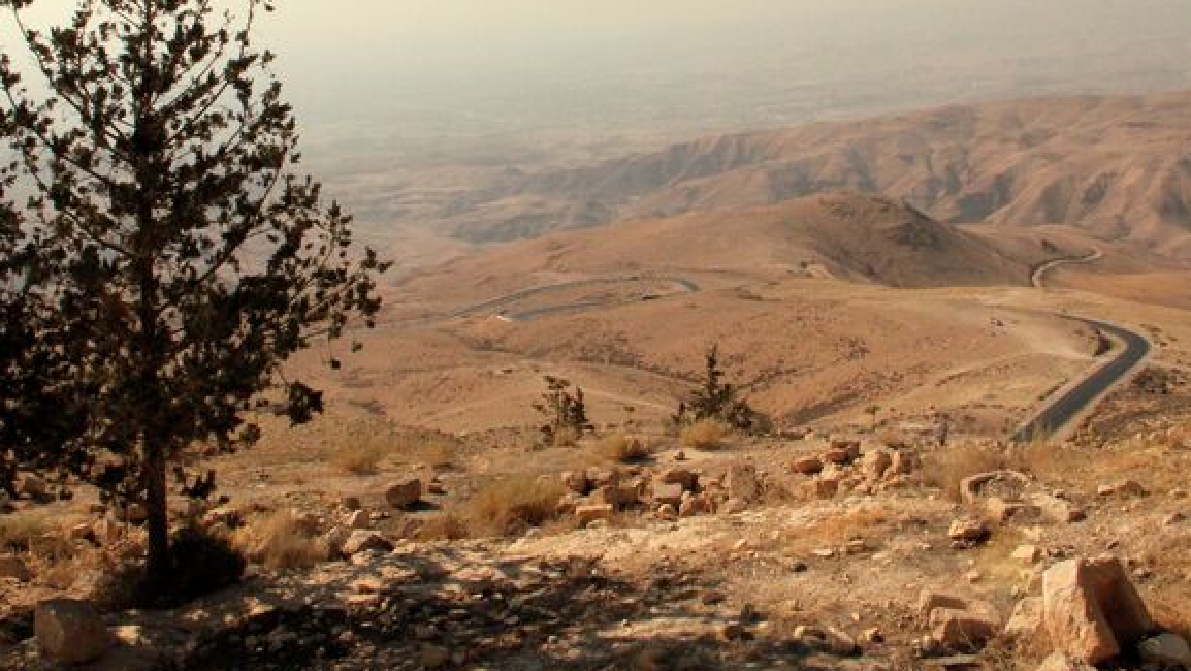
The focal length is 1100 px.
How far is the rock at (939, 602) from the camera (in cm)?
796.9
